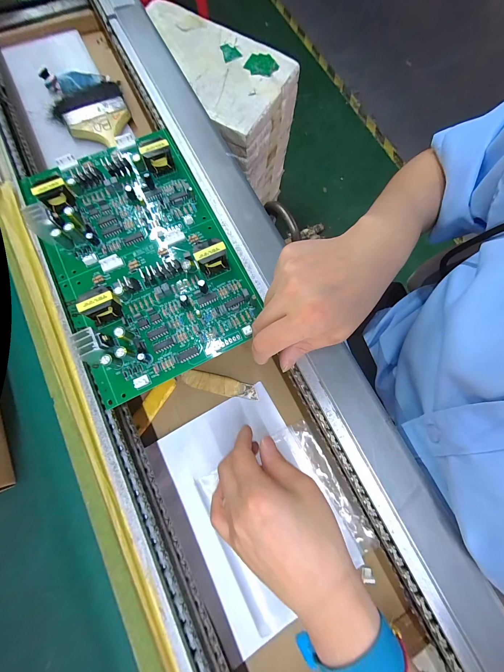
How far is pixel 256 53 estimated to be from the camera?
688 millimetres

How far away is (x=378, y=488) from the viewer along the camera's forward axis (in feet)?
0.678

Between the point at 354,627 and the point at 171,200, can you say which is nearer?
the point at 354,627

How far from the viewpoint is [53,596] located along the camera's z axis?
0.191m

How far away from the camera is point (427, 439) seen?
197 millimetres

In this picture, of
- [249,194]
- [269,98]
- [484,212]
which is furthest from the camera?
[269,98]

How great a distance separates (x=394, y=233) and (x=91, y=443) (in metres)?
0.280

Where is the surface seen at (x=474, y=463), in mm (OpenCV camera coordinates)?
(139, 80, 163)

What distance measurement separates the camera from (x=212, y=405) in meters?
0.318

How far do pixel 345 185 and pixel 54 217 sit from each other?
1.323m

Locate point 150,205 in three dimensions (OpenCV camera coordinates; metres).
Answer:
(-0.104, -0.134, 0.267)

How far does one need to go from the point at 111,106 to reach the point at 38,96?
12.4cm

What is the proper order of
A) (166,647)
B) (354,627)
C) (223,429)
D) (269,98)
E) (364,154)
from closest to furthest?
(354,627) → (166,647) → (223,429) → (269,98) → (364,154)

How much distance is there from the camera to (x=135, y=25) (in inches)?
12.58

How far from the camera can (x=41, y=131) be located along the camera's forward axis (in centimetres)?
40.8

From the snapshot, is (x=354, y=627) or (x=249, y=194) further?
(x=249, y=194)

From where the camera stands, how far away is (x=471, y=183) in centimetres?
21.8

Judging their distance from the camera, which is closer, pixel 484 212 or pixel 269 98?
pixel 484 212

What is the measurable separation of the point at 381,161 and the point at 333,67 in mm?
670

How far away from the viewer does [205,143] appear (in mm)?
278

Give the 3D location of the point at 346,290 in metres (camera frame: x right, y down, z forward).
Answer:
(0.065, -0.032, 0.179)

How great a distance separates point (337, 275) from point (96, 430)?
8.74 inches
